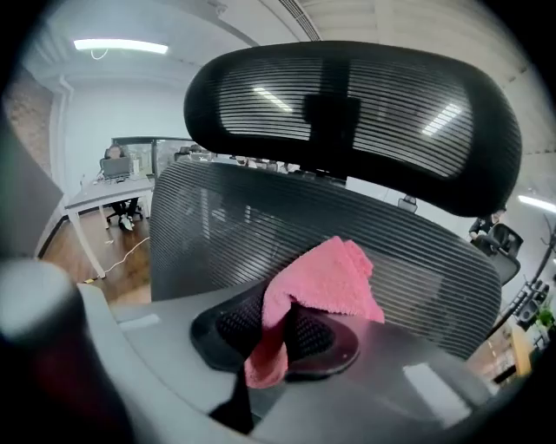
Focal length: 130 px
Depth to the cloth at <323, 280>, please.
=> Estimated at 4 in.
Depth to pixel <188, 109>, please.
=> Estimated at 5 in.
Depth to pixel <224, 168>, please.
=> Estimated at 6 in.
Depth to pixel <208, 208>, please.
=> Estimated at 6 in.
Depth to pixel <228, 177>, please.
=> Estimated at 6 in.
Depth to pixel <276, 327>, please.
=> Estimated at 3 in.
